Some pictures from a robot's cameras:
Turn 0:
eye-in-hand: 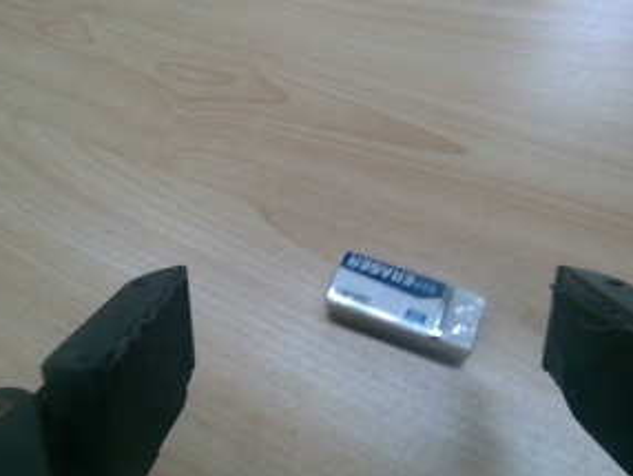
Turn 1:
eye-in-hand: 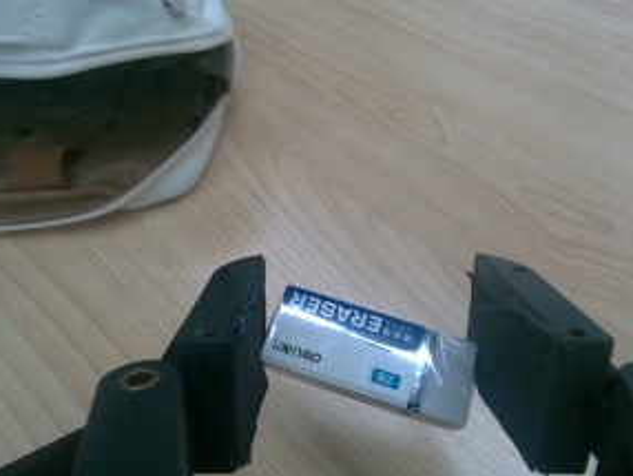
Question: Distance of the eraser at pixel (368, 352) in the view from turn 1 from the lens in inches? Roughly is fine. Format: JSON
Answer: {"result_in": 3}

